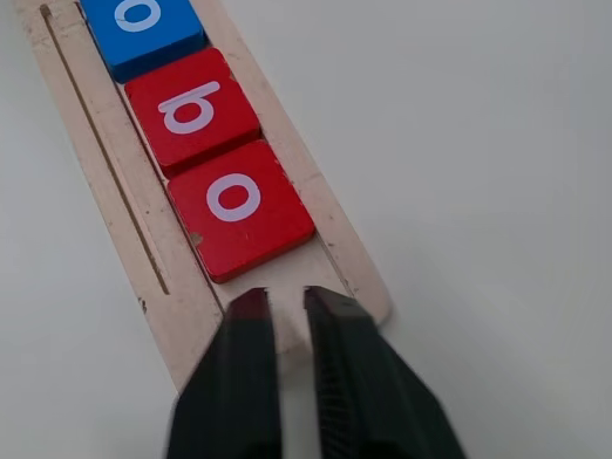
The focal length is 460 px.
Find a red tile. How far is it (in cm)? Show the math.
Position in the image: (242, 212)
Edges: (189, 234), (290, 184)
Apparent size = sqrt((290 - 189)^2 + (234 - 184)^2) = 113 px
Real size ≈ 3.0 cm
Distance = focal length * real size / apparent size = 460 * 3.0 / 113 = 12.2 cm
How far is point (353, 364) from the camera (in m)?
0.07
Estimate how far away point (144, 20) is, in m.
0.14
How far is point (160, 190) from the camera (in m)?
0.13
